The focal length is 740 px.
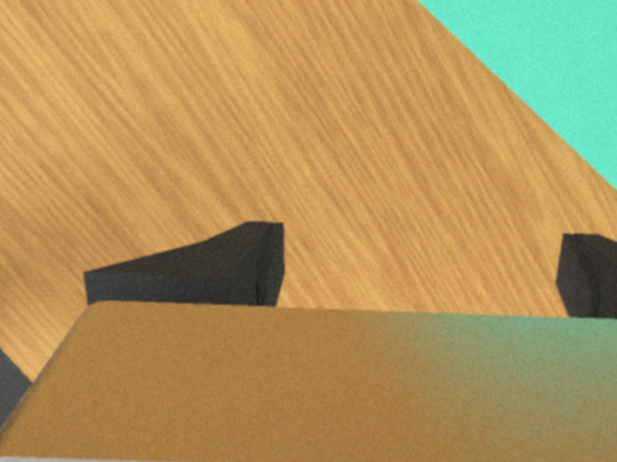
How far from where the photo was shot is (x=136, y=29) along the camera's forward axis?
1.054 feet

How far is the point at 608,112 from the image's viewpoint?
321 millimetres

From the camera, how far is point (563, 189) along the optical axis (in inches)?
13.38

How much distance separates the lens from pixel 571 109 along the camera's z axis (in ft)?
1.054

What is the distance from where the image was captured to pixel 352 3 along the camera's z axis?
311 millimetres

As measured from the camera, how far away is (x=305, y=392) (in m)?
0.087

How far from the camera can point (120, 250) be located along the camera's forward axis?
36.6 centimetres

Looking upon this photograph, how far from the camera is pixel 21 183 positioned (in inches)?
13.93

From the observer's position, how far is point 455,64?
0.319 meters
